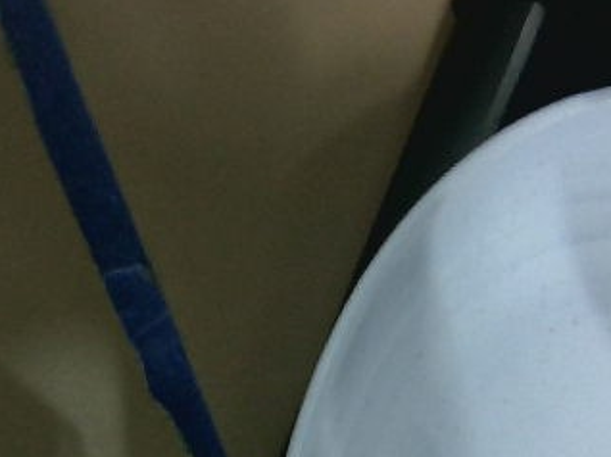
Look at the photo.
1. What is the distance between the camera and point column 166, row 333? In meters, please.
It's about 0.178 meters away.
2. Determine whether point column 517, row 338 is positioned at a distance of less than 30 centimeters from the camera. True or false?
true
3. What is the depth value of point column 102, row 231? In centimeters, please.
I'd say 17.0 centimeters.
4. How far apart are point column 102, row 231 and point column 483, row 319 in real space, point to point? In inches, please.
That's roughly 3.1 inches.
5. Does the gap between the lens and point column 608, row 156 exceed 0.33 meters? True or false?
false
